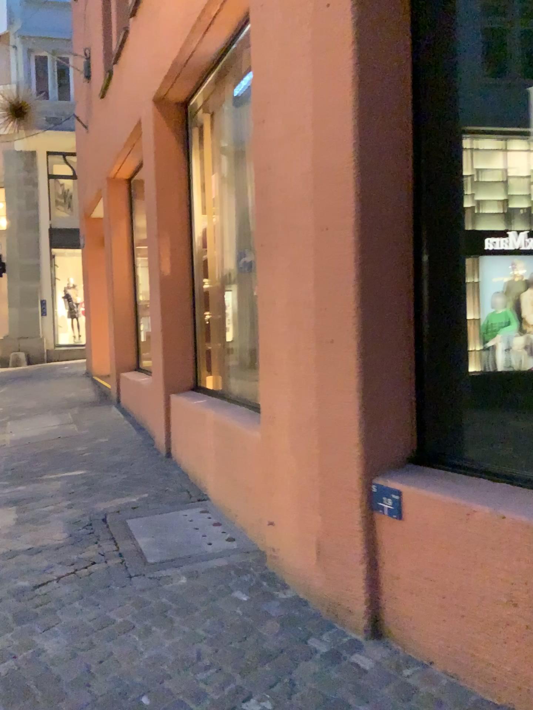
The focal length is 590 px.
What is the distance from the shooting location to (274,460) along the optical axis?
2.93m

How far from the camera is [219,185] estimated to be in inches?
194

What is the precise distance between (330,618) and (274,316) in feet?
4.49

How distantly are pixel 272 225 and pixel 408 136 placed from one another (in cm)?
74

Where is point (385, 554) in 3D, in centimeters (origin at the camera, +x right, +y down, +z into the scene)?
(47, 81, 228)

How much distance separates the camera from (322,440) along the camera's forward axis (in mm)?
2441

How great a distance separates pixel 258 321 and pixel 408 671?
166cm

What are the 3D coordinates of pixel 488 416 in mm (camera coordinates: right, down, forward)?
(842, 260, 2219)

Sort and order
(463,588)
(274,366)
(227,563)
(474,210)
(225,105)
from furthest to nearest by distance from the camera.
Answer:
(225,105), (227,563), (274,366), (474,210), (463,588)

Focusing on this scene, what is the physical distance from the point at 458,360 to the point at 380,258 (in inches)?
20.0

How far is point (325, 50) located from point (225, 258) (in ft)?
8.53

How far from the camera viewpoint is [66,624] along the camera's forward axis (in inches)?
102

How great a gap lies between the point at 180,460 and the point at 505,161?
3.56 metres

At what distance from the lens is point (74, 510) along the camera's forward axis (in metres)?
3.98

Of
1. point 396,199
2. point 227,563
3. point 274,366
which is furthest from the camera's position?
point 227,563

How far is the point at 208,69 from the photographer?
4.64 metres

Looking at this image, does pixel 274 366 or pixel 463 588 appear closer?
pixel 463 588

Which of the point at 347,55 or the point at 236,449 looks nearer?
the point at 347,55

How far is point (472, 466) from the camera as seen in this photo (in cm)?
224

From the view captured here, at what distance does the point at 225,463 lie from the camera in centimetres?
382

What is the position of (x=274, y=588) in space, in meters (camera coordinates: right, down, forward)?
(0.05, 1.15, 2.81)

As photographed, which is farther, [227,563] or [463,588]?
[227,563]

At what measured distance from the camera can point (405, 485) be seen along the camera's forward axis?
2203mm
